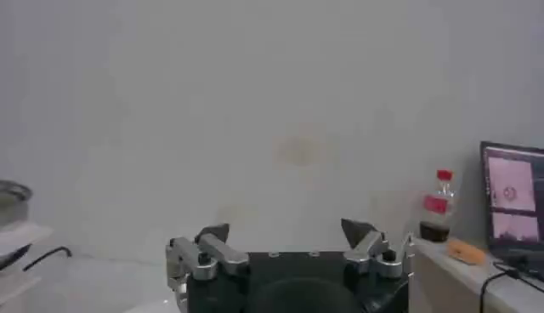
* **lens-to-surface at (315, 107) distance (cm):** 64.4
* **the surface at (48, 250)–the surface at (153, 189) distance (cm):** 29.8
* **camera range to the surface at (365, 200) (cm):** 67.5
* **camera range to the surface at (403, 128) (cm):** 65.8
* **the surface at (89, 66) depth value (cm):** 61.8
